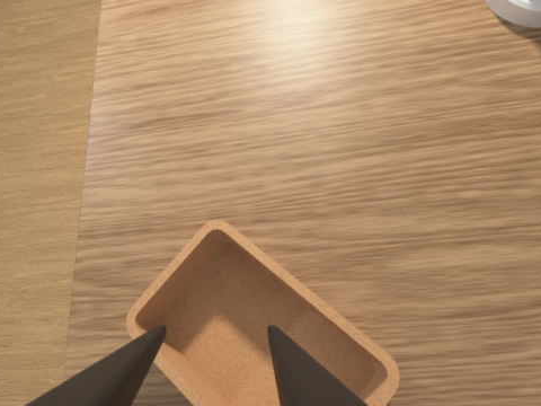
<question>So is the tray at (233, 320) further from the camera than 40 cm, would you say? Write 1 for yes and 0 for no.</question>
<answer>0</answer>
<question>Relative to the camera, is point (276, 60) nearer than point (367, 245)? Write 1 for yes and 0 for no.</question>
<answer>0</answer>
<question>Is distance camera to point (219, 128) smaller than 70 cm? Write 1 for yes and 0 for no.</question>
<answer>1</answer>
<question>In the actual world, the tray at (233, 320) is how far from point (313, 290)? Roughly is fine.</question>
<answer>about 7 cm</answer>
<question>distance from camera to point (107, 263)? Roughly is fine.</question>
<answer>about 31 cm</answer>
